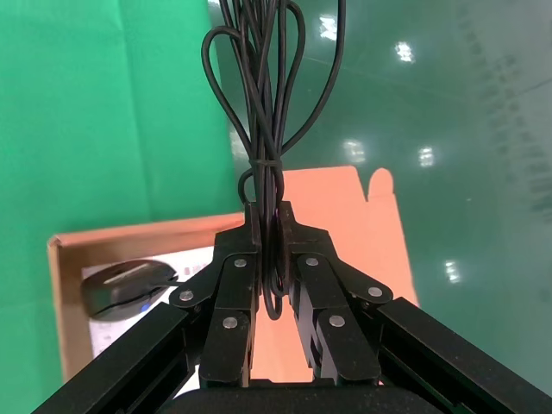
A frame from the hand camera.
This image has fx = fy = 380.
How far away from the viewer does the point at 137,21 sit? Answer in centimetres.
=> The point at 137,21 sits about 41.8 cm away.
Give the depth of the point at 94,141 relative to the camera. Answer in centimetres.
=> Around 35.7 cm.
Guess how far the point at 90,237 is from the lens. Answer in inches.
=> Estimated at 11.7 in.
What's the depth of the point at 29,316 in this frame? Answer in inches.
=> About 11.5 in.
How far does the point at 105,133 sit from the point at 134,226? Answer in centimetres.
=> 10.8 cm
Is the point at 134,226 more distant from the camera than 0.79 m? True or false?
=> false
